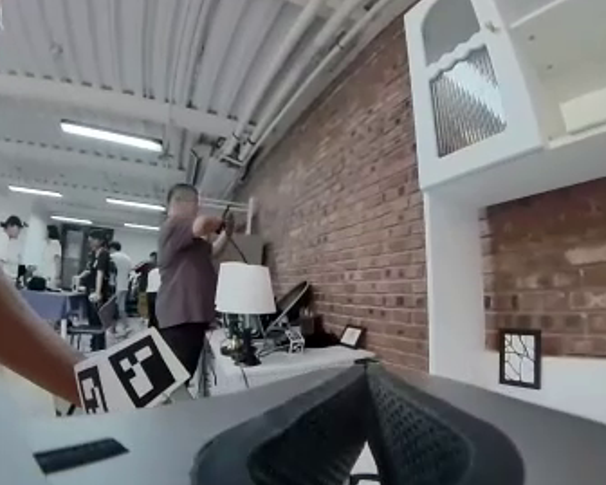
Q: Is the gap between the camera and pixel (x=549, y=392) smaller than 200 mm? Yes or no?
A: No
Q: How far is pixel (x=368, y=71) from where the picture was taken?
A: 1416 mm
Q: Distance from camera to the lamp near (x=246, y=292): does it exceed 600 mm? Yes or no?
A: Yes
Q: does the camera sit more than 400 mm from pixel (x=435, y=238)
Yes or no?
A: Yes
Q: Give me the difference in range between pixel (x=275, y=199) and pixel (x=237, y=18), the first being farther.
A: 829 mm
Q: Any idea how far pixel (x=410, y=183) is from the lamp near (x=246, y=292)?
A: 779 mm
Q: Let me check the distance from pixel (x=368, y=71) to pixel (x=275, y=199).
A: 1414 mm
